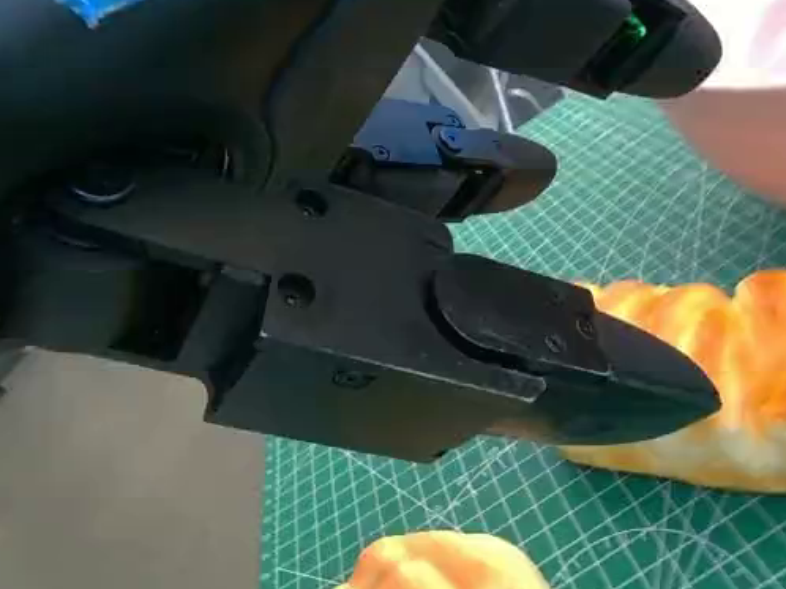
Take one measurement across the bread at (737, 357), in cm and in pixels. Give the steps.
Real size ≈ 6.0 cm
Endpoints: (723, 489), (747, 277)
Size in pixels = √((747 - 723)² + (489 - 277)²) = 213 px
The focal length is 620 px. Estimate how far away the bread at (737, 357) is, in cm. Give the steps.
Depth = focal length × real size / size in pixels = 620 × 6.0 / 213 = 17.5 cm
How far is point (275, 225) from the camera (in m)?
0.068
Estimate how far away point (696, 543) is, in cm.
17.3
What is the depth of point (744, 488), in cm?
17.2
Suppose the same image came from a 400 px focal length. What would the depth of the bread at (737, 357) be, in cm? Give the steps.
Depth = focal length × real size / size in pixels = 400 × 6.0 / 213 = 11.3 cm
